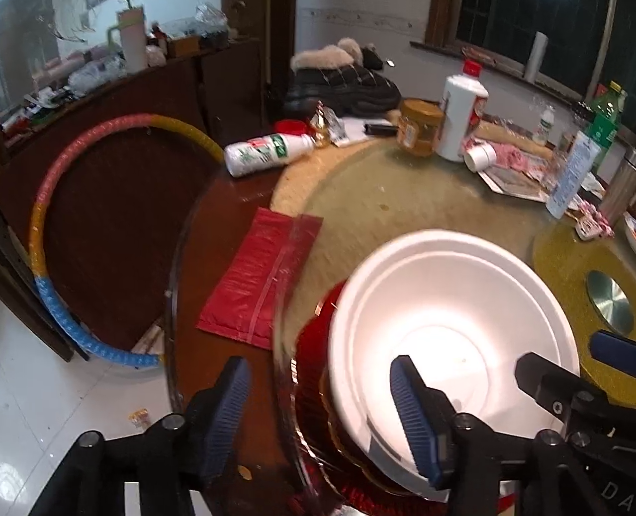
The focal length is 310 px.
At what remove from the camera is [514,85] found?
3.828 feet

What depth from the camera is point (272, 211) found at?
1.290 ft

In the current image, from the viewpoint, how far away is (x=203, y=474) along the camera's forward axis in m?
0.06

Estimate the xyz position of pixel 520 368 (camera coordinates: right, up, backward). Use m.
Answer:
(0.097, -0.051, -0.116)

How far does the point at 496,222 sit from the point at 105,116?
1.10 metres

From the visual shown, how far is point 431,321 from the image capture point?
19.2 cm

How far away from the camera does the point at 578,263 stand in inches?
13.87

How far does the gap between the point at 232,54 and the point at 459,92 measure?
1127 millimetres

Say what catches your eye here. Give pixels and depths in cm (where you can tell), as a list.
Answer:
- white foam bowl (454, 325): 19.2 cm
- red packet (260, 275): 31.5 cm
- red scalloped plate (315, 354): 18.8 cm
- hula hoop (61, 215)

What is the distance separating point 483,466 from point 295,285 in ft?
0.91

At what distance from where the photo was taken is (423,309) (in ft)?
0.63

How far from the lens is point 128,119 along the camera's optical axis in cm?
79.6

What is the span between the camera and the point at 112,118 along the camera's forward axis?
774mm

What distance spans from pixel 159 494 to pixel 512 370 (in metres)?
0.20

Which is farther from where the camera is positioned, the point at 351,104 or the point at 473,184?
the point at 351,104

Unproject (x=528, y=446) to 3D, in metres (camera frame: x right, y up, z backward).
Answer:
(0.060, -0.051, -0.058)

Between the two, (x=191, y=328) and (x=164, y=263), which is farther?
(x=164, y=263)

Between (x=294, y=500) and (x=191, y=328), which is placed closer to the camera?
(x=294, y=500)
